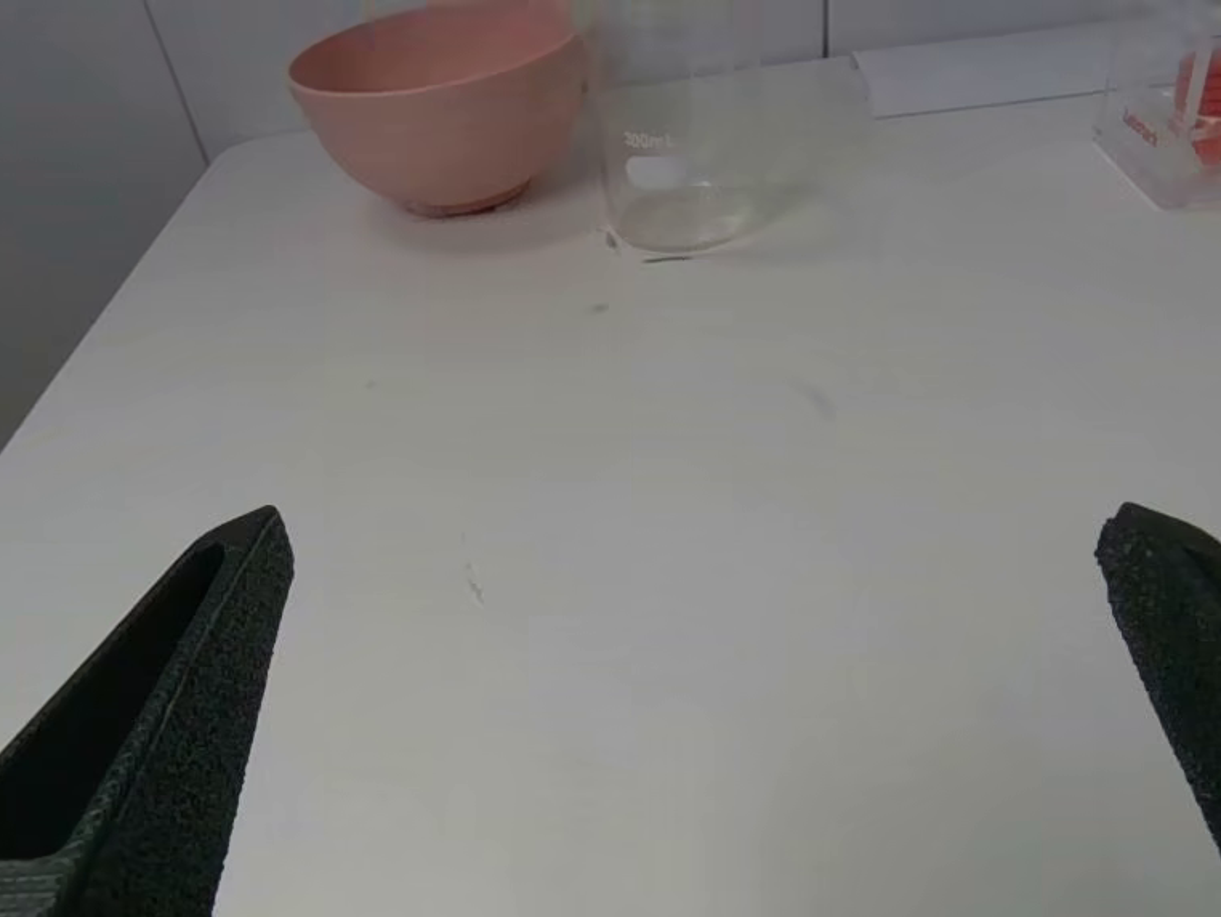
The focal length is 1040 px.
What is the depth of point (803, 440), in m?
0.349
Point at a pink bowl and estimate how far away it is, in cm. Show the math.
Pixel: (435, 93)
Edge pixels: (314, 128), (582, 90)
Size in the image = √((582 - 314)² + (128 - 90)²) = 271 px
Physical size ≈ 12.8 cm
Distance from the camera = focal length × physical size / size in the image = 1040 × 12.8 / 271 = 49.1 cm
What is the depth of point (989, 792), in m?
0.243
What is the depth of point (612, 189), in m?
0.475
